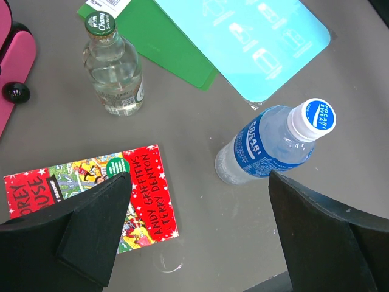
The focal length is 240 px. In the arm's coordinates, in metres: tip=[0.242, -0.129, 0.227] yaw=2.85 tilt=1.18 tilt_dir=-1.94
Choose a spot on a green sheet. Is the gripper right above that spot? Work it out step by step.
Green sheet: pixel (164, 43)
Where the gripper would land: (176, 202)
Error right in the image ≈ -0.028 m
Error up in the image ≈ 0.266 m
Image right, in the arm's axes = (cos(yaw), sin(yaw)) = (cos(2.85), sin(2.85)) = (-0.958, 0.287)
Image up, in the arm's axes = (-sin(yaw), cos(yaw)) = (-0.287, -0.958)
Move = error right * image right + error up * image up = -0.028 * (-0.958, 0.287) + 0.266 * (-0.287, -0.958) = (-0.050, -0.263) m
Goal = tip + move = (0.242, -0.129) + (-0.050, -0.263) = (0.192, -0.392) m
Distance to move = sqrt((-0.050)^2 + (-0.263)^2) = 0.268 m
Lined up (within 0.02 m)? 0.268 >= 0.02, so no
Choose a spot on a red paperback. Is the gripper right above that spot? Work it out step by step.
Red paperback: pixel (151, 195)
Where the gripper would land: (176, 202)
Error right in the image ≈ -0.036 m
Error up in the image ≈ 0.008 m
Image right, in the arm's axes = (cos(yaw), sin(yaw)) = (cos(2.85), sin(2.85)) = (-0.958, 0.287)
Image up, in the arm's axes = (-sin(yaw), cos(yaw)) = (-0.287, -0.958)
Move = error right * image right + error up * image up = -0.036 * (-0.958, 0.287) + 0.008 * (-0.287, -0.958) = (0.032, -0.018) m
Goal = tip + move = (0.242, -0.129) + (0.032, -0.018) = (0.274, -0.147) m
Distance to move = sqrt(0.032^2 + (-0.018)^2) = 0.037 m
Lined up (within 0.02 m)? 0.037 >= 0.02, so no
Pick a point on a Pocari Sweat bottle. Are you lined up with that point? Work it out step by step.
Pocari Sweat bottle: pixel (273, 143)
Where the gripper would land: (176, 202)
Error right in the image ≈ 0.074 m
Error up in the image ≈ 0.039 m
Image right, in the arm's axes = (cos(yaw), sin(yaw)) = (cos(2.85), sin(2.85)) = (-0.958, 0.287)
Image up, in the arm's axes = (-sin(yaw), cos(yaw)) = (-0.287, -0.958)
Move = error right * image right + error up * image up = 0.074 * (-0.958, 0.287) + 0.039 * (-0.287, -0.958) = (-0.082, -0.016) m
Goal = tip + move = (0.242, -0.129) + (-0.082, -0.016) = (0.160, -0.145) m
Distance to move = sqrt((-0.082)^2 + (-0.016)^2) = 0.084 m
Lined up (within 0.02 m)? 0.084 >= 0.02, so no
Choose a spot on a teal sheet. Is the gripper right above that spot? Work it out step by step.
Teal sheet: pixel (243, 36)
Where the gripper would land: (176, 202)
Error right in the image ≈ 0.114 m
Error up in the image ≈ 0.297 m
Image right, in the arm's axes = (cos(yaw), sin(yaw)) = (cos(2.85), sin(2.85)) = (-0.958, 0.287)
Image up, in the arm's axes = (-sin(yaw), cos(yaw)) = (-0.287, -0.958)
Move = error right * image right + error up * image up = 0.114 * (-0.958, 0.287) + 0.297 * (-0.287, -0.958) = (-0.194, -0.252) m
Goal = tip + move = (0.242, -0.129) + (-0.194, -0.252) = (0.048, -0.381) m
Distance to move = sqrt((-0.194)^2 + (-0.252)^2) = 0.318 m
Lined up (within 0.02 m)? 0.318 >= 0.02, so no
